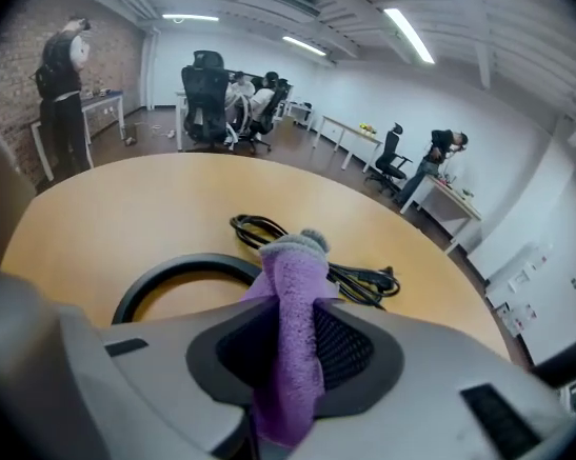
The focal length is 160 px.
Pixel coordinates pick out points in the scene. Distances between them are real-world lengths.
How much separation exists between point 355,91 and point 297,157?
2.782 meters

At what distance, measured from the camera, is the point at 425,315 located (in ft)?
0.557

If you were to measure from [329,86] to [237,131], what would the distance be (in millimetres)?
4257

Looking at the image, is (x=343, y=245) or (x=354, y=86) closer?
(x=343, y=245)

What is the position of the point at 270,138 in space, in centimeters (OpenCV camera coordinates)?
(-39.5, -191.6, 299.4)

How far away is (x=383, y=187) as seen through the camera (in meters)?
2.586

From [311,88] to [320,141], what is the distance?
2.343m

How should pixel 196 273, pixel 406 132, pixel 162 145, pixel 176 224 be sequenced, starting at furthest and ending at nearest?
pixel 406 132, pixel 162 145, pixel 176 224, pixel 196 273

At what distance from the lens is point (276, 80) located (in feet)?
4.970

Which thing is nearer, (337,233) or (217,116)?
(337,233)

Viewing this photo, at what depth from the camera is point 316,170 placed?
7.829 feet

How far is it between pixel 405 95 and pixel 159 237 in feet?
13.534

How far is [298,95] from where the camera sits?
4234mm

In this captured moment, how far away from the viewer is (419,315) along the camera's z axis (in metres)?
0.168

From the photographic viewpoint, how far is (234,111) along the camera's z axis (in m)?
1.356

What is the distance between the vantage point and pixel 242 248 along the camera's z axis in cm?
17.4

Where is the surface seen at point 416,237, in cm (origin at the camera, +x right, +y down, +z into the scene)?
(29.8, 2.2, 30.3)

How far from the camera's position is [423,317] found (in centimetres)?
16.7

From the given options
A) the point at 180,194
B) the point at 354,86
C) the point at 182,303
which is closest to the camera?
the point at 182,303

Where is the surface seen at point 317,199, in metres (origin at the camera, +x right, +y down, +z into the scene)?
(0.056, -0.058, 0.291)

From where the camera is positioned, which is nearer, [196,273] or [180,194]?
[196,273]

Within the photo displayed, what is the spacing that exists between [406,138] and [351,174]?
1.445 m

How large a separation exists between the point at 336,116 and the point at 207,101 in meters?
4.005
